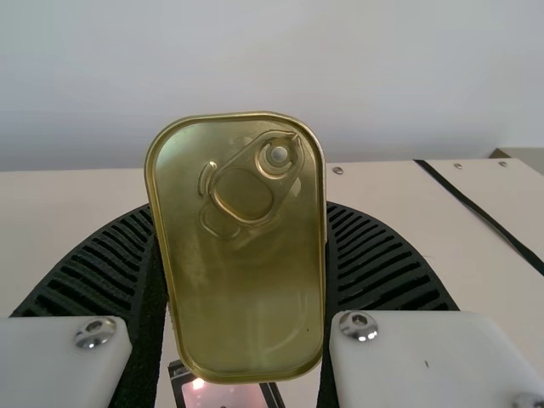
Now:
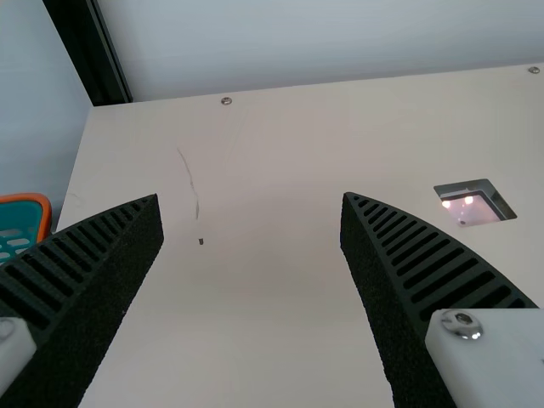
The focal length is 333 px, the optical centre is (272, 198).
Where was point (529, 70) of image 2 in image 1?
[333, 170]
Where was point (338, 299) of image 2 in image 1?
out of view
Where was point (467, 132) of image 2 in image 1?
hidden
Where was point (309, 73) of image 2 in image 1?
[50, 152]
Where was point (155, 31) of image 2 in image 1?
out of view
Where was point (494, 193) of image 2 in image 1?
hidden
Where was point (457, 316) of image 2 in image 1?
on the gripper
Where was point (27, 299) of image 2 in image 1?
on the gripper
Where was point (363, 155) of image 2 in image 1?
hidden
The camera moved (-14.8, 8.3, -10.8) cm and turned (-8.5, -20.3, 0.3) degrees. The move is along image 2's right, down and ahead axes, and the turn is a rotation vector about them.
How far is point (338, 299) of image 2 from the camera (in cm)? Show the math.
In image 1: out of view, so can't triangulate
Depth ≈ 25.5 cm
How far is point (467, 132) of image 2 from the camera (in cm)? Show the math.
In image 1: hidden, so can't triangulate
Depth ≈ 38.1 cm
